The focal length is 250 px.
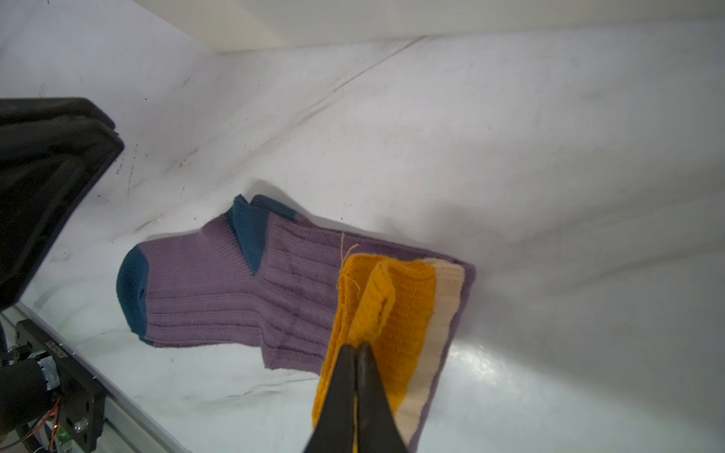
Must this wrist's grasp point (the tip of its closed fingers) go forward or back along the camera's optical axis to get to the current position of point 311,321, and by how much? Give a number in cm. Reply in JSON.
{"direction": "forward", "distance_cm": 5.5}

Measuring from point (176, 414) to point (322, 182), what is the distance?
234mm

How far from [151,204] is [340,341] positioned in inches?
8.64

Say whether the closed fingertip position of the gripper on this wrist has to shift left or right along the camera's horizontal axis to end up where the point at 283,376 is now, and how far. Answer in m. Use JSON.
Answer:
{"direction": "left", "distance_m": 0.047}

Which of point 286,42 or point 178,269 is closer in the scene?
point 286,42

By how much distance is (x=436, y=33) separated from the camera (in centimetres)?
12.1

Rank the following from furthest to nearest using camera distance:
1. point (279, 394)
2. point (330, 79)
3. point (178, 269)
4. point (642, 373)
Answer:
1. point (178, 269)
2. point (279, 394)
3. point (330, 79)
4. point (642, 373)

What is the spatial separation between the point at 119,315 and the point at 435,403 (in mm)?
297

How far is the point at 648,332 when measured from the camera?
0.10 metres

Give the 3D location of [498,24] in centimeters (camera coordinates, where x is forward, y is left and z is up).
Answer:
(11.0, -6.3, 7.7)

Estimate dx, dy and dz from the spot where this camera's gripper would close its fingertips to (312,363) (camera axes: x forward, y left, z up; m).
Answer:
(0.057, 0.024, -0.033)

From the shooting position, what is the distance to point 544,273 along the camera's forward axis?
0.366ft

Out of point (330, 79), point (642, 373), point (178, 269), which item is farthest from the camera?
point (178, 269)

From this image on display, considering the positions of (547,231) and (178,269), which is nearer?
(547,231)

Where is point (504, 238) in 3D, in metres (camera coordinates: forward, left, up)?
(0.117, -0.070, -0.010)

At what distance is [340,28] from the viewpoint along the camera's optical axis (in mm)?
130

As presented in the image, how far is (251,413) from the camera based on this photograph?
0.18 m

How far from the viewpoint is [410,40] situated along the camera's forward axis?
130 mm

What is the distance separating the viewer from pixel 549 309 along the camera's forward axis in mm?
111

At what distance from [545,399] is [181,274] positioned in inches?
9.40

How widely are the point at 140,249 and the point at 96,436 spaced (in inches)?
8.75

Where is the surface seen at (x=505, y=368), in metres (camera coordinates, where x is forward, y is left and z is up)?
(0.119, -0.071, -0.067)

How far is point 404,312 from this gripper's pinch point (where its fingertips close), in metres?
0.03

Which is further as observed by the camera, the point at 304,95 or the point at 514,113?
the point at 304,95

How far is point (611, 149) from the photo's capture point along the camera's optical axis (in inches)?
3.99

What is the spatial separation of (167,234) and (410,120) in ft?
0.70

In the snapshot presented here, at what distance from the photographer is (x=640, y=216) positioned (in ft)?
0.32
